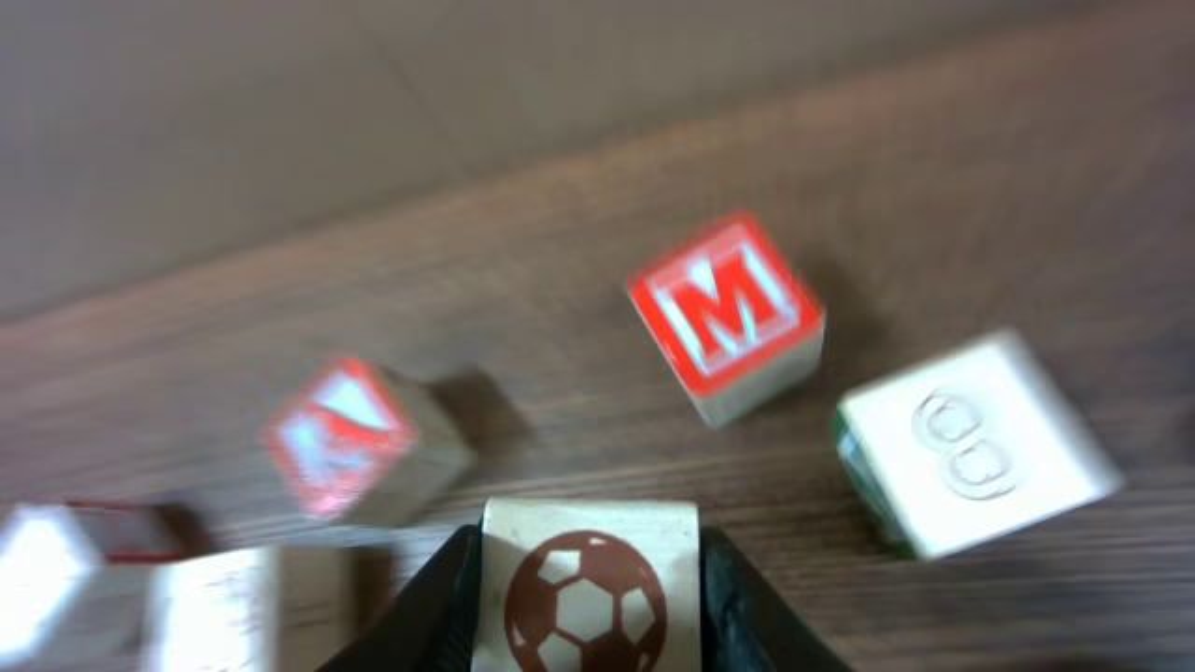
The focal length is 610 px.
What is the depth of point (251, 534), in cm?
17.4
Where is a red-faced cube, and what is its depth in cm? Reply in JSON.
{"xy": [370, 450], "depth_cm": 13.6}
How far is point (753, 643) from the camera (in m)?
0.062
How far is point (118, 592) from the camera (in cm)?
16.2
